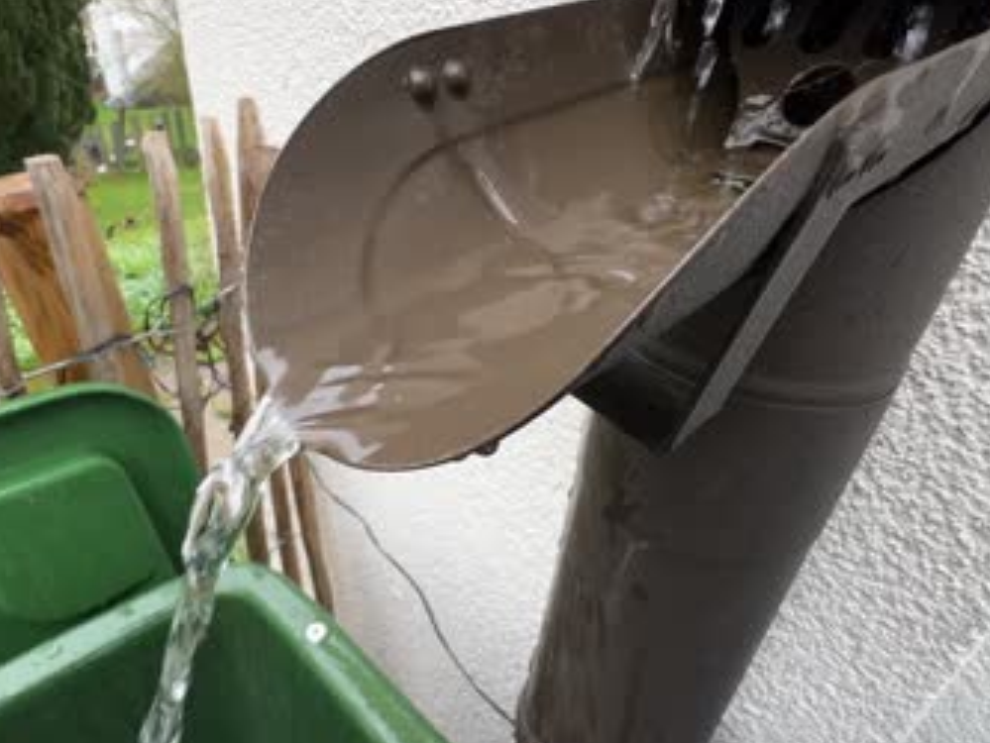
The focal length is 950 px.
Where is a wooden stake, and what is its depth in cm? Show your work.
Location: (233, 295)
Edge pixels: (209, 117), (263, 563)
Apparent size = sqrt((263 - 209)^2 + (563 - 117)^2) = 449 px
Actual size ≈ 60.0 cm
Depth = focal length * actual size / apparent size = 950 * 60.0 / 449 = 126.9 cm
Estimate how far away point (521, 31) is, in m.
0.57
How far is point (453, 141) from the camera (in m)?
0.59
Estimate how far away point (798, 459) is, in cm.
60.3
